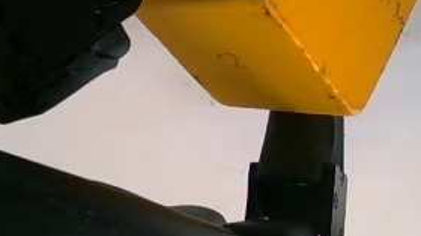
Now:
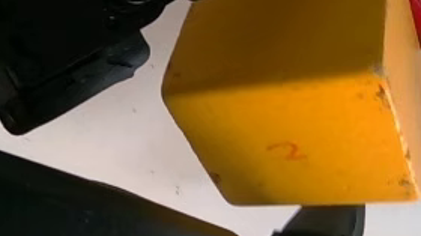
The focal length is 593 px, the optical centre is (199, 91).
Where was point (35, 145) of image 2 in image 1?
hidden
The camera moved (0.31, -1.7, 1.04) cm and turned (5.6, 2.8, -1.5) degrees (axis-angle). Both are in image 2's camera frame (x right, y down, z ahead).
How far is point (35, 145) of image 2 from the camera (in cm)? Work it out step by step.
Same point in image 1: hidden, so can't triangulate
Depth: about 34.6 cm
